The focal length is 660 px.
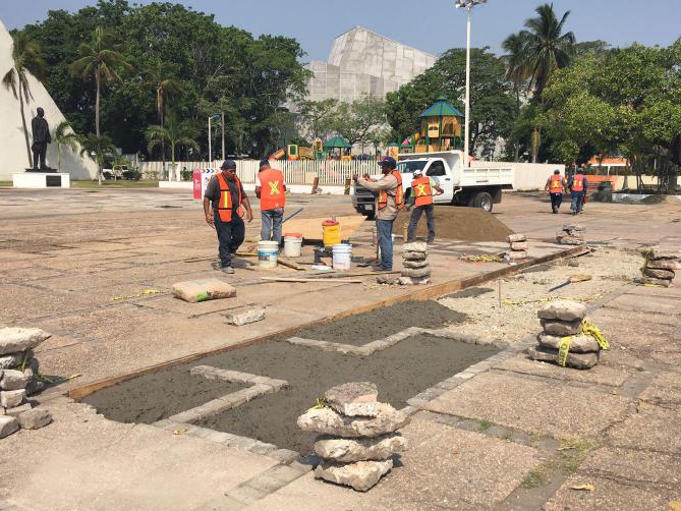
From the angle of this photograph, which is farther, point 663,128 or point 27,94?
point 27,94

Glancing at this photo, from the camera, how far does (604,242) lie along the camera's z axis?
1645 centimetres

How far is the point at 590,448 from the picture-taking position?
160 inches

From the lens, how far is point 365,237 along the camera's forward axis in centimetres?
1605

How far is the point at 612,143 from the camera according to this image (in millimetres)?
32312

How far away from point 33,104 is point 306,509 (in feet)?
168

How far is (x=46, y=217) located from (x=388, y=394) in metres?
17.9

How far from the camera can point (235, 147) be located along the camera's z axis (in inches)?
2451

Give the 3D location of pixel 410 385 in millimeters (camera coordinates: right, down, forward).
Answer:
(565, 1044, 5285)

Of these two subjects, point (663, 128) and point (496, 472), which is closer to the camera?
point (496, 472)

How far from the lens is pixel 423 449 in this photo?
13.2 feet

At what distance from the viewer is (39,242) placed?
45.7 ft

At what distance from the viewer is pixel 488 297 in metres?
9.25

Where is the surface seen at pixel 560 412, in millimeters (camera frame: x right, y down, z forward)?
(1567, 1121, 4692)

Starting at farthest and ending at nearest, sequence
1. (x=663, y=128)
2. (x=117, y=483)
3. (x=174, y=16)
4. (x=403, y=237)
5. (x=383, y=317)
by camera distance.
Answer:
(x=174, y=16)
(x=663, y=128)
(x=403, y=237)
(x=383, y=317)
(x=117, y=483)

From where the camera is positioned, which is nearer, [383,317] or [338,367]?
[338,367]

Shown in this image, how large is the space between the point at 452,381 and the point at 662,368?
200 cm

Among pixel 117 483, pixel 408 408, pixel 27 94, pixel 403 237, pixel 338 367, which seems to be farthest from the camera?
pixel 27 94

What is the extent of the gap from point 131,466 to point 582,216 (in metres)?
24.1

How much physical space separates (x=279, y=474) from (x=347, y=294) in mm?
5162

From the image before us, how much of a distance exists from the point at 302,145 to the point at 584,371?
195 feet

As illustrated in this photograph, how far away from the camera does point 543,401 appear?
194 inches

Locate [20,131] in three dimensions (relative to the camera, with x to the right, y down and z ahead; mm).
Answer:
(-23069, -8926, 47192)
